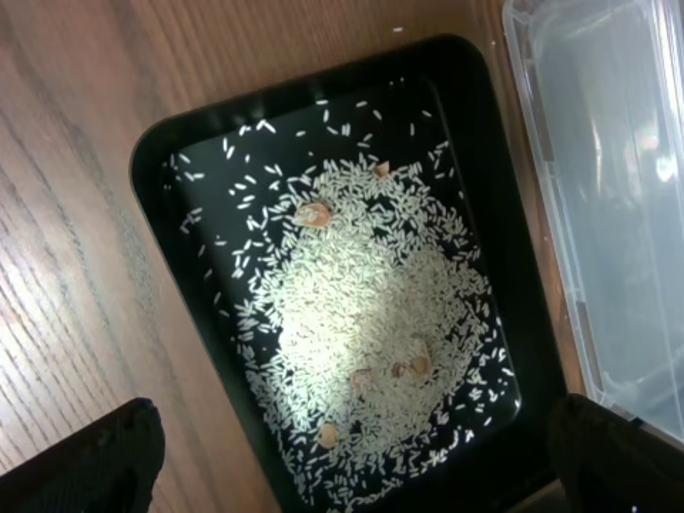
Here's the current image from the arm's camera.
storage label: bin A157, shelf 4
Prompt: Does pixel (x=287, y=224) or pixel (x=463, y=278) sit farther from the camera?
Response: Pixel (x=463, y=278).

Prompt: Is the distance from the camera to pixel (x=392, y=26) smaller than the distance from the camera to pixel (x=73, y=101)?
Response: No.

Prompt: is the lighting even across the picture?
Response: no, there's a bright patch near the middle

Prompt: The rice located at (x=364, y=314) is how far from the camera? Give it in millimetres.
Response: 282 mm.

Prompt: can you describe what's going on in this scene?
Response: a black tray sits on a wooden surface with lots of white rice grains scattered in it, plus a few small tan or brownish pieces mixed in. a clear plastic container is off to the right, and dark gripper parts show at the bottom corners.

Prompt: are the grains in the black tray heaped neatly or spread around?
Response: they're spread around loosely, thickest in the middle and sparser toward the edges.

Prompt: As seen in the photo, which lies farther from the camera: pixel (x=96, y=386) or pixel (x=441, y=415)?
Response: Pixel (x=441, y=415).

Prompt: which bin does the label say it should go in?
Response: bin A157

